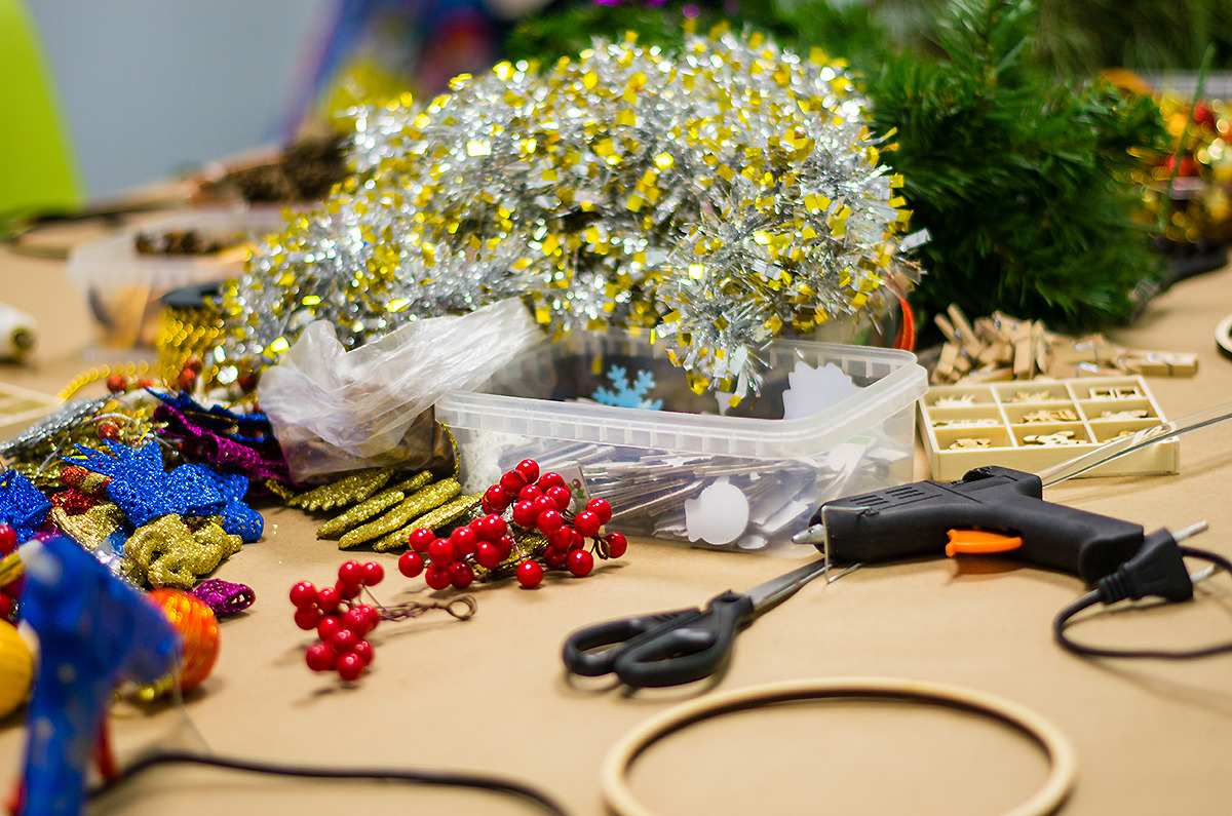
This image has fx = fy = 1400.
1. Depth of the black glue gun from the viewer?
The scene depth at the black glue gun is 63.6 cm.
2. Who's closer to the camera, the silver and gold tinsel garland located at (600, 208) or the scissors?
Of the silver and gold tinsel garland located at (600, 208) and the scissors, the camera is closer to the scissors.
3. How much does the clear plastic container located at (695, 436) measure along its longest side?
The maximum extent of the clear plastic container located at (695, 436) is roughly 23.6 cm.
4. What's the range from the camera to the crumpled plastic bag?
In camera coordinates, the crumpled plastic bag has a depth of 71.6 cm.
